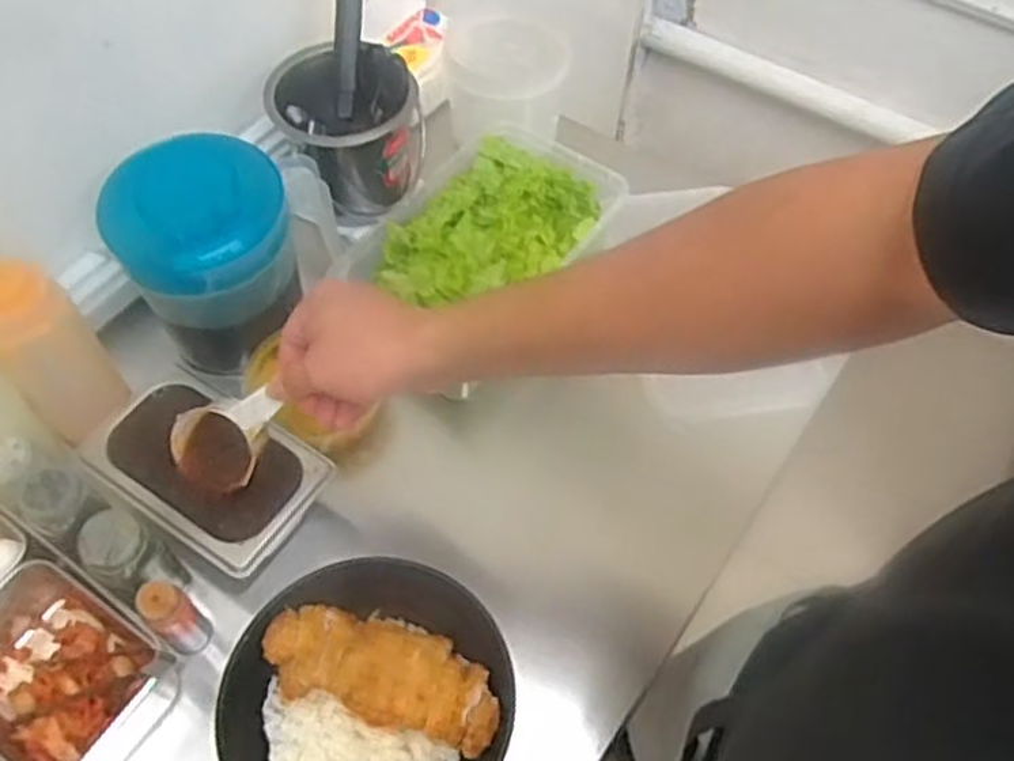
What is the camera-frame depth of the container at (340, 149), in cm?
81.2
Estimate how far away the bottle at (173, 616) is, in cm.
59.9
